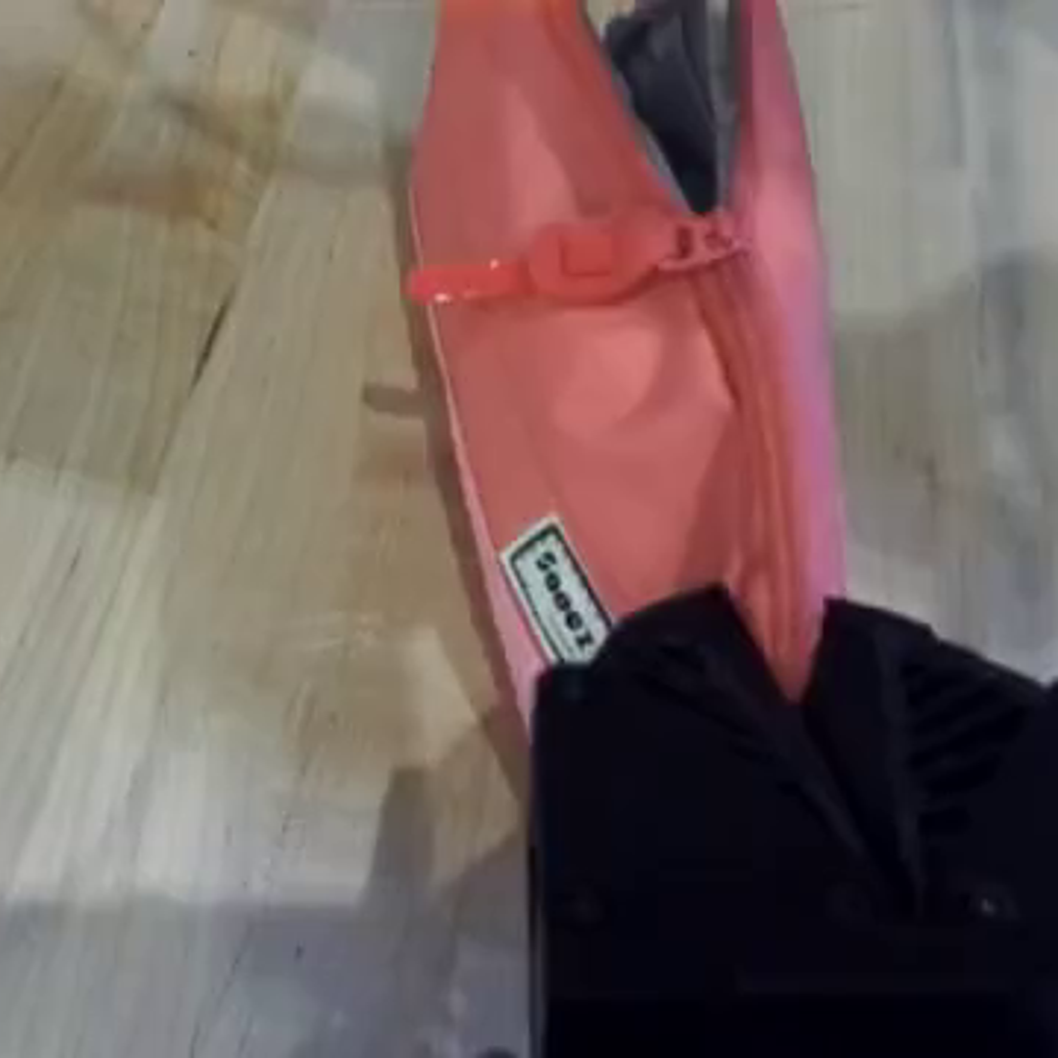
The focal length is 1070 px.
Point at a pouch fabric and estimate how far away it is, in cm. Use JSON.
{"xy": [709, 483], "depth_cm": 20.5}
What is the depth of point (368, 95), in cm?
33.0
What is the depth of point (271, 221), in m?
0.301
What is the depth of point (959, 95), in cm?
40.2
